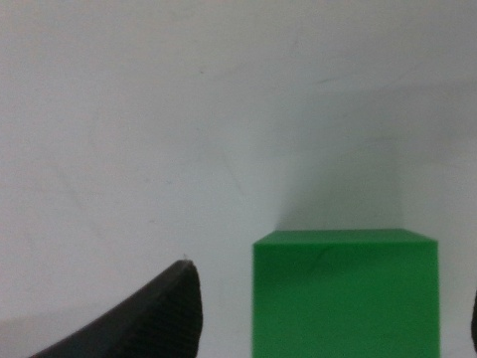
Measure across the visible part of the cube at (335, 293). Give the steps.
Actual size ≈ 4.9 cm
Edges: (252, 293), (438, 293)
Size in the image = 438 − 252 = 186 px
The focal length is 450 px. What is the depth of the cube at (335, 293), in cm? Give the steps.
Depth = focal length × actual size ÷ size in the image = 450 × 4.9 ÷ 186 = 11.9 cm
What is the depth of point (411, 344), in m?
0.115
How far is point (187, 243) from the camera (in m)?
0.162
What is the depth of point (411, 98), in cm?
16.8
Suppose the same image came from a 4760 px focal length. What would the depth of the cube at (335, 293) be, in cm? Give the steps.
Depth = focal length × actual size ÷ size in the image = 4760 × 4.9 ÷ 186 = 125.4 cm
